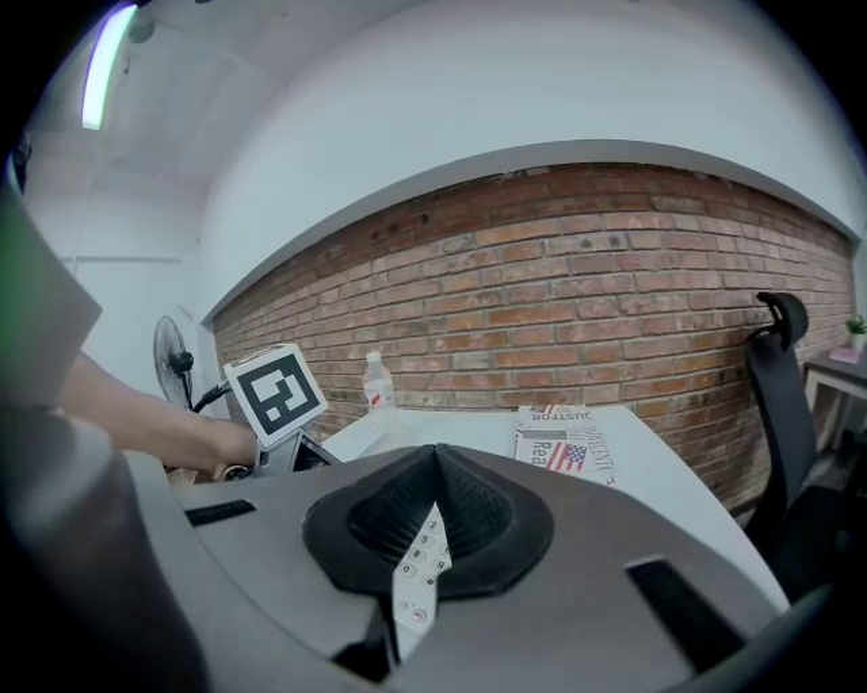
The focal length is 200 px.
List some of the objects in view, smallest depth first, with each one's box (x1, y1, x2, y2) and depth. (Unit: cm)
1. magazine: [515, 405, 616, 486]; 33.4 cm
2. clear plastic bottle: [363, 352, 412, 453]; 46.6 cm

